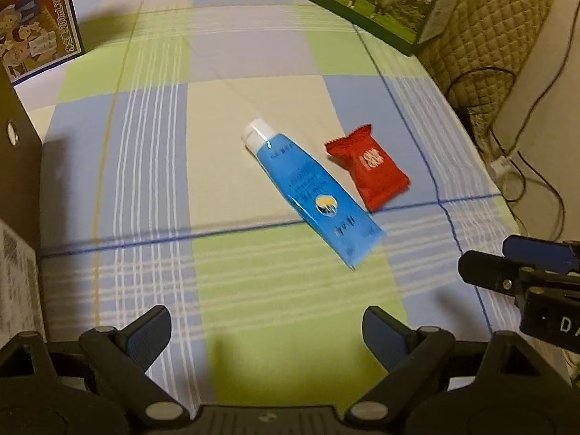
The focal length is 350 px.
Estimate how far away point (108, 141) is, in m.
0.294
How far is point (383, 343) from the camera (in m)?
0.116
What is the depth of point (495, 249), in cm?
28.1
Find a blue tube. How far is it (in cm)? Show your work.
Location: (303, 181)
Edge pixels: (249, 125), (369, 252)
Size in pixels = sqrt((369 - 249)^2 + (252 - 125)^2) = 175 px
True size ≈ 14.1 cm
Depth = focal length * true size / size in pixels = 350 * 14.1 / 175 = 28.2 cm
